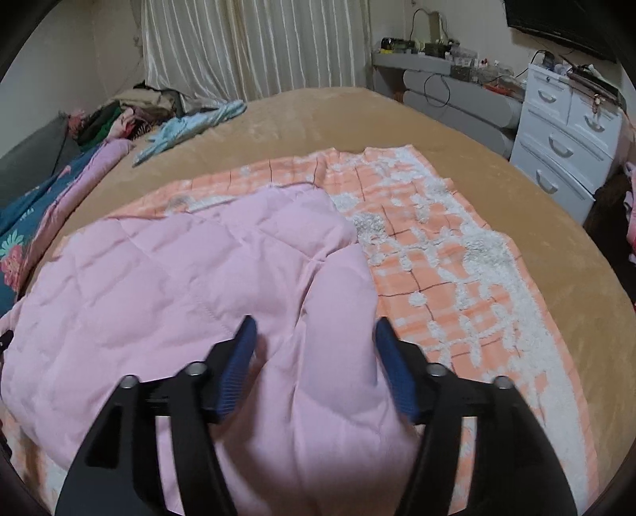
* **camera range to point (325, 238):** 16cm.
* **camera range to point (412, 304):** 20cm.
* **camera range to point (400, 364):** 8cm.
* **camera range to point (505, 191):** 31cm.
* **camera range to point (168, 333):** 12cm.
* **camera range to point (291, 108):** 79cm.
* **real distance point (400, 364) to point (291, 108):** 94cm.
